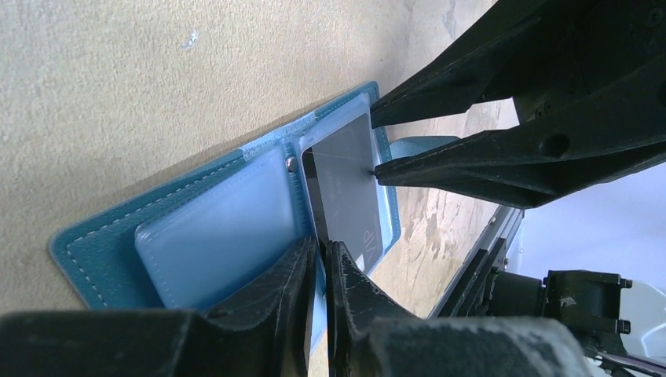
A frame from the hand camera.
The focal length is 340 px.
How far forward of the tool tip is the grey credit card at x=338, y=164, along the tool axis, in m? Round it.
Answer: 0.03
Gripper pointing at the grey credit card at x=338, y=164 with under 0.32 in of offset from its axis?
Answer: No.
